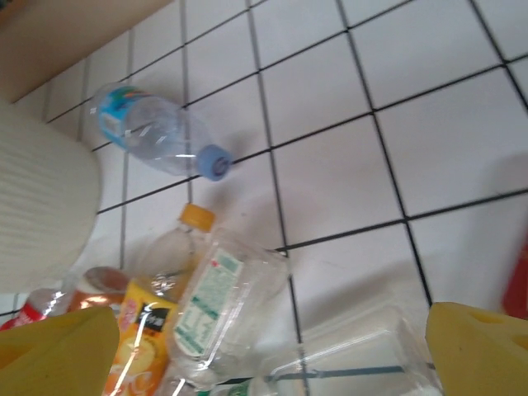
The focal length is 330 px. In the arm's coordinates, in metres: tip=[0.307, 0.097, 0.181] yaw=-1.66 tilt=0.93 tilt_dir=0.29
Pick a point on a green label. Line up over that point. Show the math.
Green label: at (195, 327)
Where the gripper would land: (375, 325)
Offset right in the picture: about -0.115 m
Offset up in the picture: about 0.000 m
Picture right, in the arm's axes = (cos(yaw), sin(yaw)) = (cos(-1.66), sin(-1.66)) = (-0.089, -0.996)
Picture up, in the arm's axes = (-sin(yaw), cos(yaw)) = (0.996, -0.089)
Move = offset right * picture right + offset up * picture up = -0.115 * (-0.089, -0.996) + 0.000 * (0.996, -0.089) = (0.010, 0.115) m
Target = tip + move = (0.307, 0.097) + (0.010, 0.115) = (0.317, 0.212) m
Length of the move = sqrt(0.010^2 + 0.115^2) = 0.115 m
Lined up to begin with (within 0.02 m)? 0.115 >= 0.02, so no
